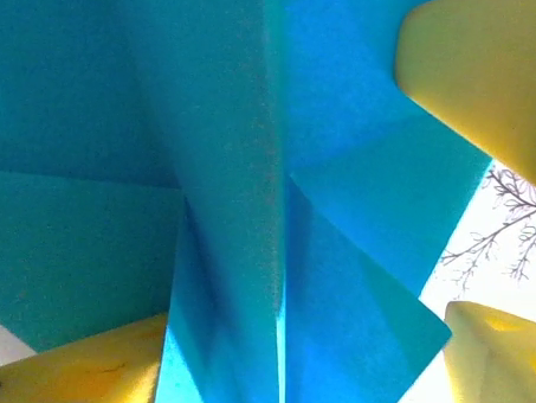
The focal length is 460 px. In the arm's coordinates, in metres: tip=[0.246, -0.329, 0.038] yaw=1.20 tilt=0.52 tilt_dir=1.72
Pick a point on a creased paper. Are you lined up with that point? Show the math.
Creased paper: pixel (228, 110)
Going straight down, the gripper lands at: (325, 327)
Error right in the image ≈ -0.017 m
Error up in the image ≈ 0.045 m
Image right, in the arm's axes = (cos(yaw), sin(yaw)) = (cos(1.20), sin(1.20)) = (0.362, 0.932)
Image up, in the arm's axes = (-sin(yaw), cos(yaw)) = (-0.932, 0.362)
Move = error right × image right + error up × image up = -0.017 × (0.362, 0.932) + 0.045 × (-0.932, 0.362) = (-0.048, 0.000) m
Goal = tip + move = (0.246, -0.329) + (-0.048, 0.000) = (0.198, -0.329) m
Length of the move = √((-0.048)² + 0.000²) = 0.048 m
Lined up (within 0.02 m)? 0.048 ≥ 0.02, so no
